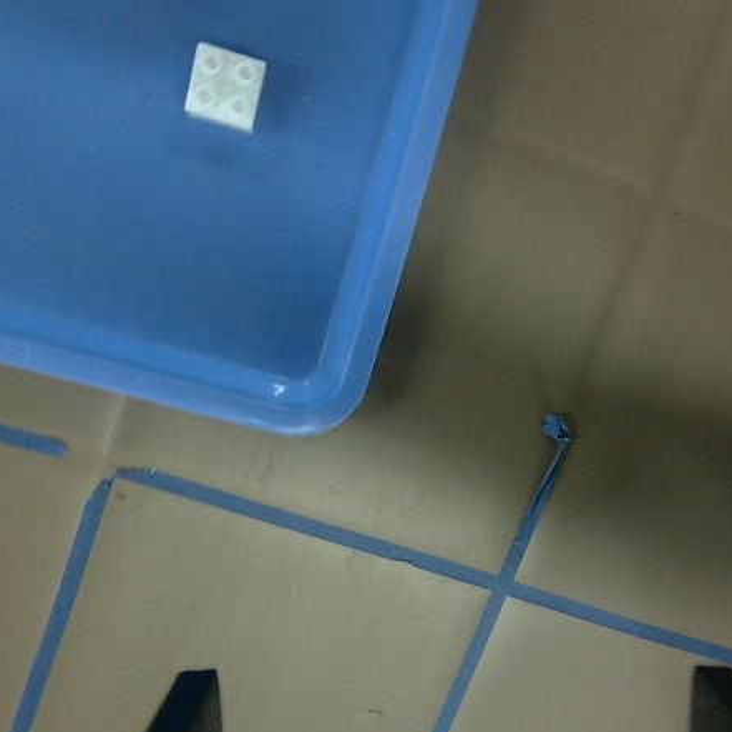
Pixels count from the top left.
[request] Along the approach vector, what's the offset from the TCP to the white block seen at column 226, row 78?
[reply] around 23.4 centimeters
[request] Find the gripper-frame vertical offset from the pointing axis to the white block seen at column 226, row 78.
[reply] 19.1 centimeters up
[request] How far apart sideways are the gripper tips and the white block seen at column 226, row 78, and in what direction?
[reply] 9.7 centimeters left
